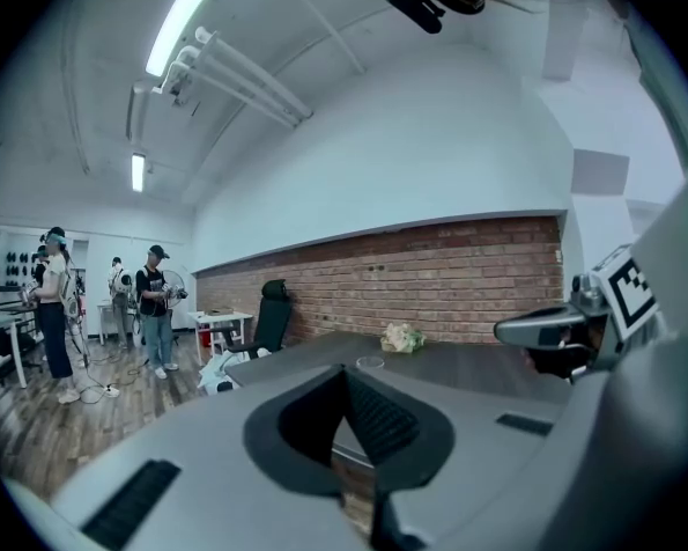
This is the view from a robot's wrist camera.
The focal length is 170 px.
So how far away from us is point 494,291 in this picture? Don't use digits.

Seventy-four centimetres

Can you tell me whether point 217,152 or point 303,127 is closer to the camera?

Point 303,127

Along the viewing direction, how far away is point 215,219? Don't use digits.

Two hundred fifty-two centimetres

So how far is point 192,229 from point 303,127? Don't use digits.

Three hundred eighty-one centimetres

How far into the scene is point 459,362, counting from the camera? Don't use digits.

Fifty-nine centimetres

